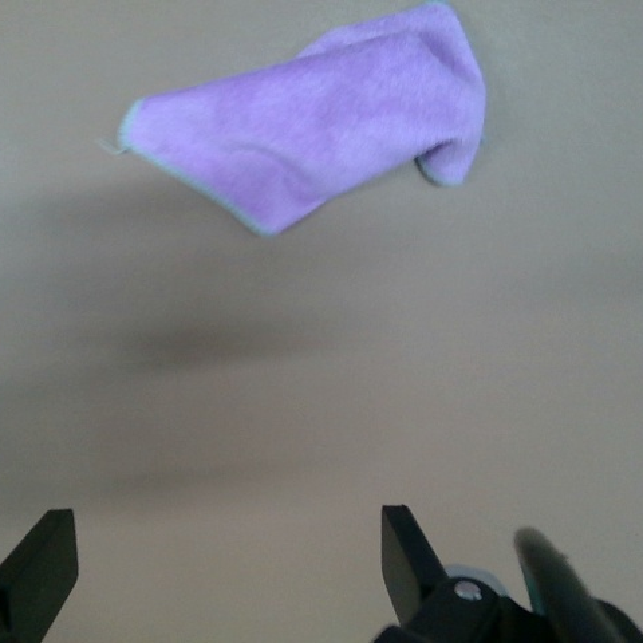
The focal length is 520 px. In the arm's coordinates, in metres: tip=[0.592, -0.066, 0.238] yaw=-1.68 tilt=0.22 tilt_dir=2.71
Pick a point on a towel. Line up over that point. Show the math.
Towel: pixel (382, 94)
Going straight down, the gripper lands at: (268, 300)
Error right in the picture ≈ 0.074 m
Error up in the picture ≈ 0.141 m
Picture right, in the arm's axes = (cos(yaw), sin(yaw)) = (cos(-1.68), sin(-1.68)) = (-0.109, -0.994)
Picture up, in the arm's axes = (-sin(yaw), cos(yaw)) = (0.994, -0.109)
Move = error right × picture right + error up × picture up = 0.074 × (-0.109, -0.994) + 0.141 × (0.994, -0.109) = (0.132, -0.089) m
Target = tip + move = (0.592, -0.066) + (0.132, -0.089) = (0.724, -0.155) m
Length of the move = √(0.132² + (-0.089)²) = 0.159 m
Lined up before the move (within 0.02 m)? 0.159 ≥ 0.02, so no
